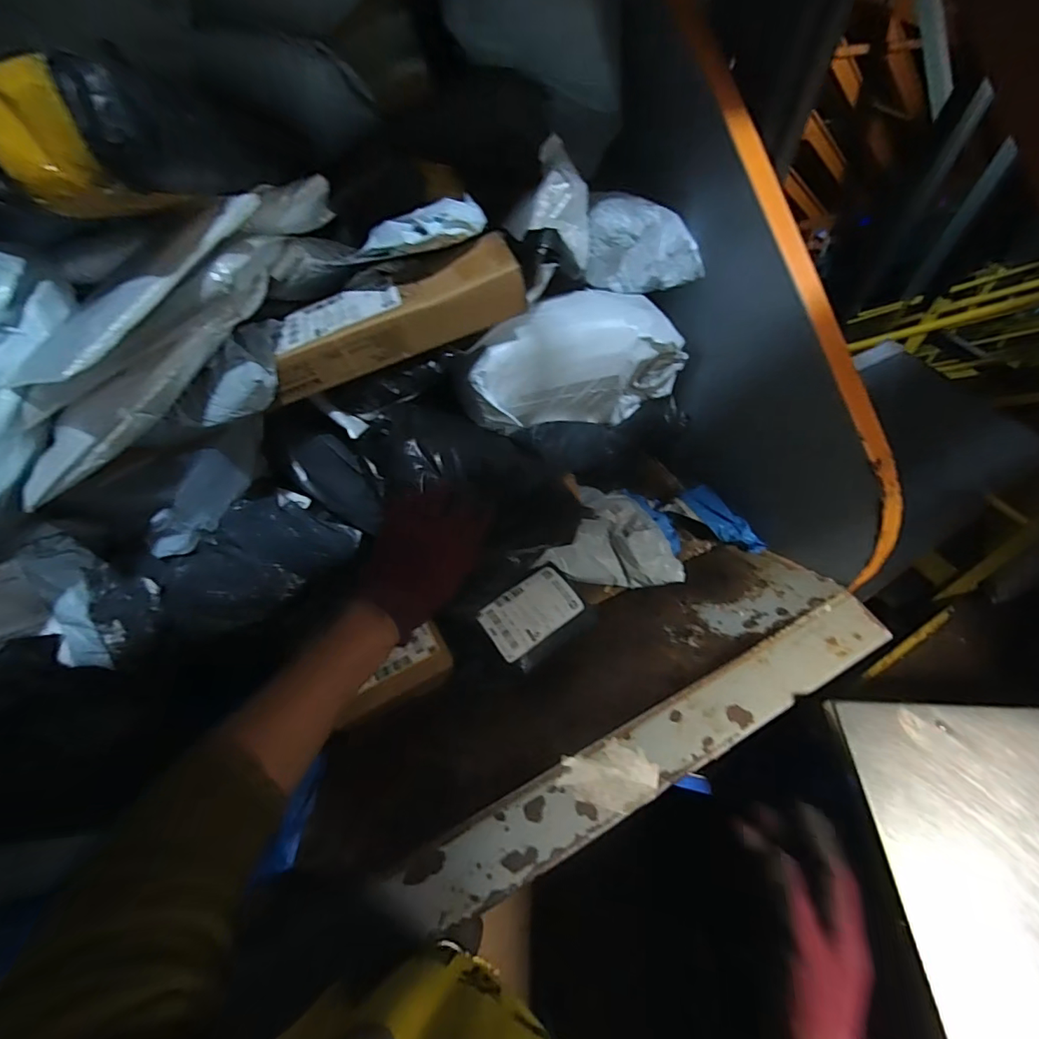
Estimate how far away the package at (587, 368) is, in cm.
63.5
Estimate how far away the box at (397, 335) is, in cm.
49.4
